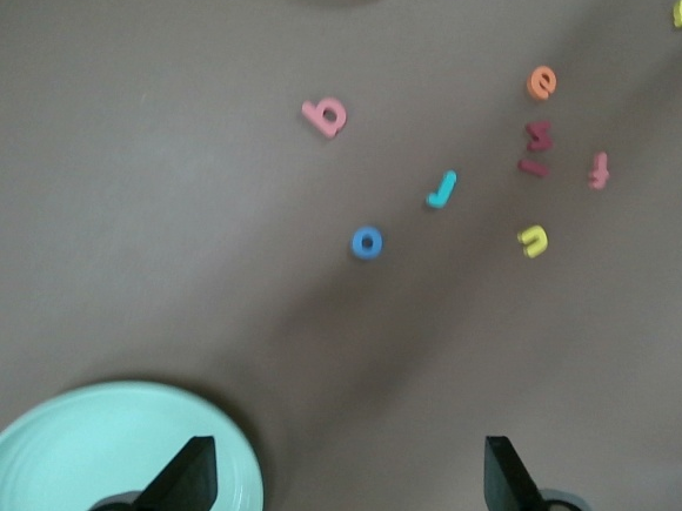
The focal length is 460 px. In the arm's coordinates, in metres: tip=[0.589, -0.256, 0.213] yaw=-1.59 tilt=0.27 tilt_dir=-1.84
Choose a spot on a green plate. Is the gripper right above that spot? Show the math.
Green plate: at (71, 457)
Going straight down, the gripper lands at: (298, 311)
Error right in the picture ≈ -0.174 m
Error up in the picture ≈ -0.096 m
Picture right, in the arm's axes = (cos(yaw), sin(yaw)) = (cos(-1.59), sin(-1.59)) = (-0.019, -1.000)
Picture up, in the arm's axes = (-sin(yaw), cos(yaw)) = (1.000, -0.019)
Move = error right × picture right + error up × picture up = -0.174 × (-0.019, -1.000) + (-0.096) × (1.000, -0.019) = (-0.093, 0.176) m
Target = tip + move = (0.589, -0.256) + (-0.093, 0.176) = (0.496, -0.080) m
Distance to move = √((-0.093)² + 0.176²) = 0.199 m
Lined up (within 0.02 m)? 0.199 ≥ 0.02, so no
